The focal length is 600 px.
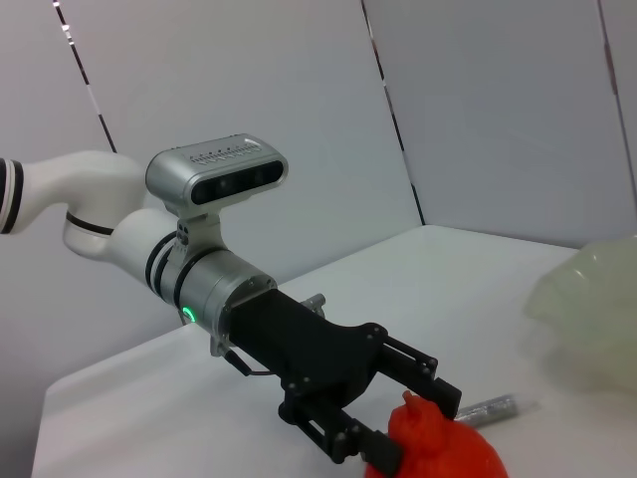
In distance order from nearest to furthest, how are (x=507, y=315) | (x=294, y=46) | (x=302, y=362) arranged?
(x=302, y=362)
(x=507, y=315)
(x=294, y=46)

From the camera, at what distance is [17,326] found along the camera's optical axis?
0.781m

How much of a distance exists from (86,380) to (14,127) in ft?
1.055

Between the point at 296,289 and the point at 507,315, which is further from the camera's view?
the point at 296,289

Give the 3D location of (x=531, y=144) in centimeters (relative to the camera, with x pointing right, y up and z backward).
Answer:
(23.4, 10.8, -68.7)

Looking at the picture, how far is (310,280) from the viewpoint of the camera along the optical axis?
0.863 m

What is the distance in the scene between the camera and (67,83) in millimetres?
758

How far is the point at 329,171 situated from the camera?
90.4cm

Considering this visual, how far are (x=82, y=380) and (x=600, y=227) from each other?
0.628 m

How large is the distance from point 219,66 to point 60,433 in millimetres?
497

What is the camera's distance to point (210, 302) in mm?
393

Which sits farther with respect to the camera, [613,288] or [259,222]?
[259,222]

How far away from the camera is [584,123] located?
0.608 metres

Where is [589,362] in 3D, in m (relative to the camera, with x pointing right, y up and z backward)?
(0.196, -0.091, -0.452)

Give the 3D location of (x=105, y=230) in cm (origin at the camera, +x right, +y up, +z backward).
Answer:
(-18.0, 0.8, -49.6)

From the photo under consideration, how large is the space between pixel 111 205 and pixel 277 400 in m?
0.222

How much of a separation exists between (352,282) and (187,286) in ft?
1.347

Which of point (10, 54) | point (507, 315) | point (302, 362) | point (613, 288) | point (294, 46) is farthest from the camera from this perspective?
point (294, 46)

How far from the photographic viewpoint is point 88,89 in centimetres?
77.1

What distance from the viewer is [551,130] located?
2.137 ft

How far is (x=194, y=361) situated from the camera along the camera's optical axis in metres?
0.697

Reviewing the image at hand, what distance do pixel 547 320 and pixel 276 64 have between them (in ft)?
1.862
